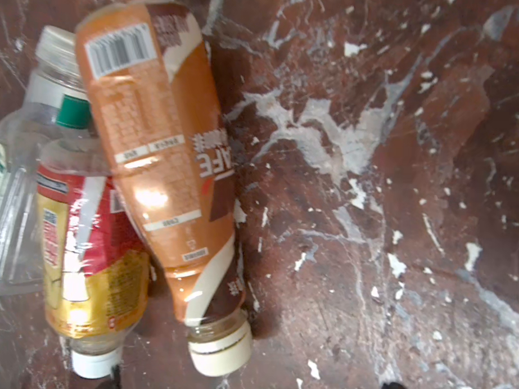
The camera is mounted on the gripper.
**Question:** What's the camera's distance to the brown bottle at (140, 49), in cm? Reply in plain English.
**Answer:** The brown bottle at (140, 49) is at a depth of 15.4cm.

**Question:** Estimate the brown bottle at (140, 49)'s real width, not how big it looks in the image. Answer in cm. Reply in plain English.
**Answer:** To fit around the brown bottle at (140, 49), the fingers should spread 5.0cm.

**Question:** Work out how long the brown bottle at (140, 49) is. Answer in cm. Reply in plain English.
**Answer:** The physical length of the brown bottle at (140, 49) comes to roughly 16.3cm.

